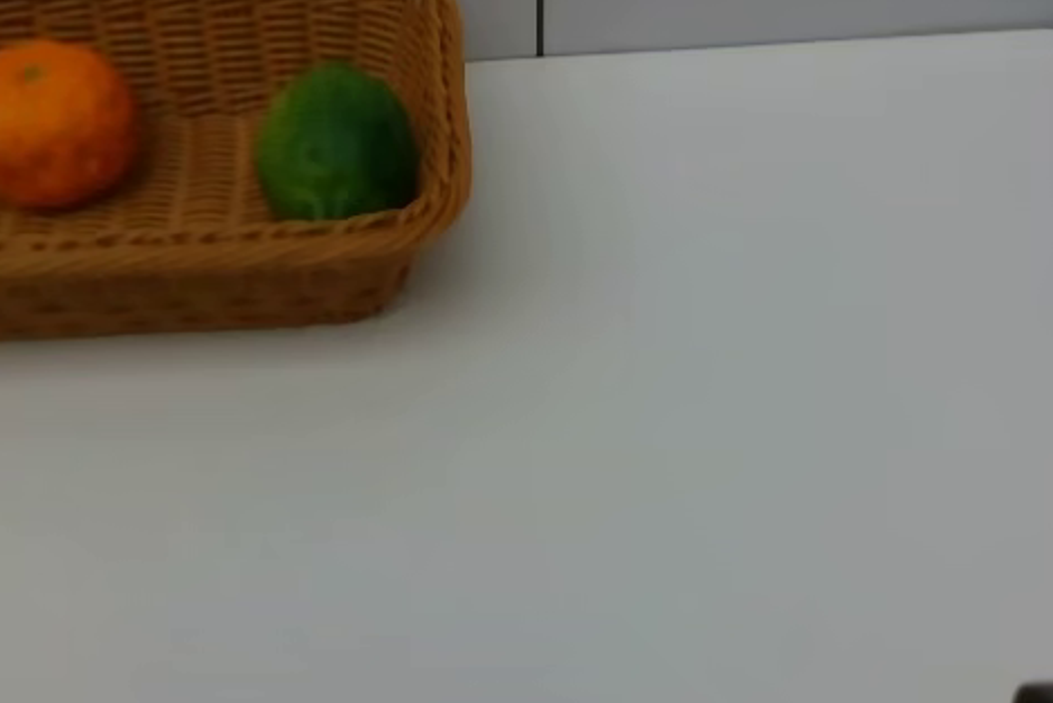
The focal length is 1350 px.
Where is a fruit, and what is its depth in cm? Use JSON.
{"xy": [43, 120], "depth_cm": 54.6}
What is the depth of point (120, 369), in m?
0.530
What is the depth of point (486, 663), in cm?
42.8
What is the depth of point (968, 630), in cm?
42.9
